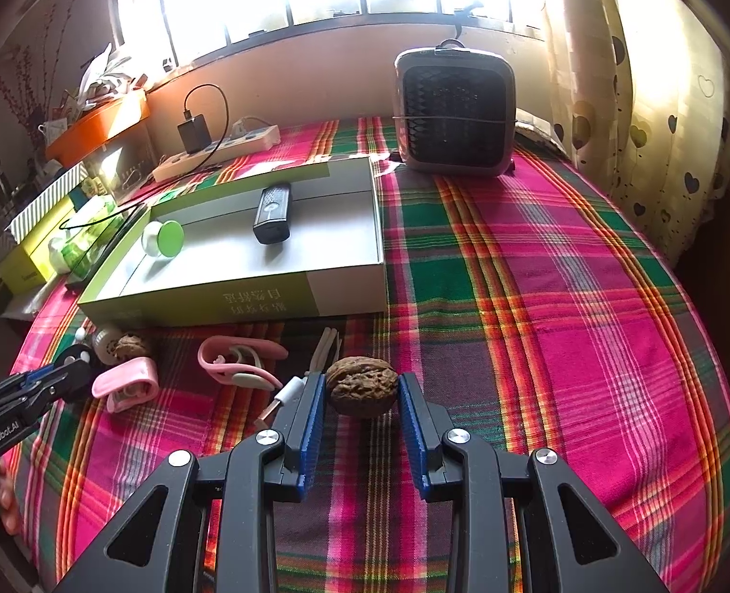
### Which of the two, the spot at pixel [331, 535] or the spot at pixel [391, 363], is further from the camera?
The spot at pixel [391, 363].

### When you look at this picture and think about how far things are from the camera, which would you say is nearer, the spot at pixel [118, 293] or the spot at pixel [442, 323]?
The spot at pixel [442, 323].

### What's the depth to the spot at pixel [338, 236]?
~21.8 centimetres.

### Distance of the spot at pixel [503, 90] from the lens?
~19.5 centimetres.

### In this picture, how far from the camera is the spot at pixel [340, 88]?
~46.6 centimetres.

